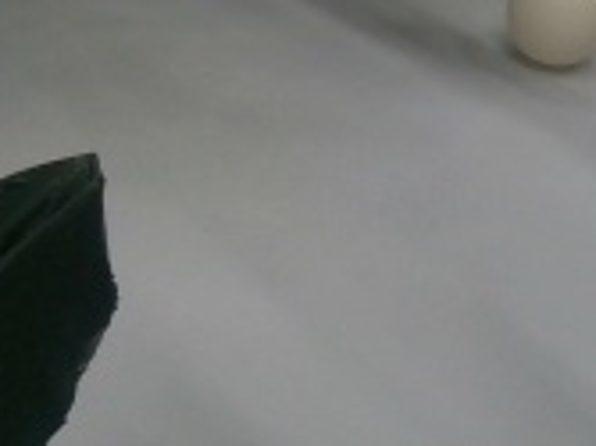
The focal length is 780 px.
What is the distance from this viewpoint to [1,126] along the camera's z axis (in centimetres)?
25.6

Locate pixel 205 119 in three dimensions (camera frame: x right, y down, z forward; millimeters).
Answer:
(-31, -35, 262)

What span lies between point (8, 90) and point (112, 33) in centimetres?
4.9

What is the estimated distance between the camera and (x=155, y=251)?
21.6 centimetres

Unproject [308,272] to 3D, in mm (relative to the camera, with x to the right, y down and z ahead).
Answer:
(3, 13, 210)

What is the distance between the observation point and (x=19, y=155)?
246 millimetres

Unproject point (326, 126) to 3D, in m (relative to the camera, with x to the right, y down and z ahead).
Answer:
(0.010, -0.033, 0.260)

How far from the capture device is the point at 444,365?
189 millimetres

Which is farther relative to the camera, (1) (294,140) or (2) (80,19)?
(2) (80,19)

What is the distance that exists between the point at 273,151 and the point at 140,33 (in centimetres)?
9.0

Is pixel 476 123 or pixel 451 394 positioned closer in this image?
pixel 451 394

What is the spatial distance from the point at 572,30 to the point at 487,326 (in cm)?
13.1

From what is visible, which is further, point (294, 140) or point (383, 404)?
point (294, 140)

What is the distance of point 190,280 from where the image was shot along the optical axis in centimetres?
20.8

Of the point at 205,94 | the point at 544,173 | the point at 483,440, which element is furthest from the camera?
the point at 205,94

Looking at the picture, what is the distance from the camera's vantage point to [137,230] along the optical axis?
0.22 m

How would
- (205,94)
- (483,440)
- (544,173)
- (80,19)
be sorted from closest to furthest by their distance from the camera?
(483,440), (544,173), (205,94), (80,19)

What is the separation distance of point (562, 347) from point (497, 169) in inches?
2.81

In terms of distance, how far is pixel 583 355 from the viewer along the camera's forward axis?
0.627ft

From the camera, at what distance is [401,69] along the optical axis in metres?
0.29

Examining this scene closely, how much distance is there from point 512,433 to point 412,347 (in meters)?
0.03

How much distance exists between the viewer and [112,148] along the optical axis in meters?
0.25

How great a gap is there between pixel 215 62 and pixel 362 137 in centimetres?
6.9
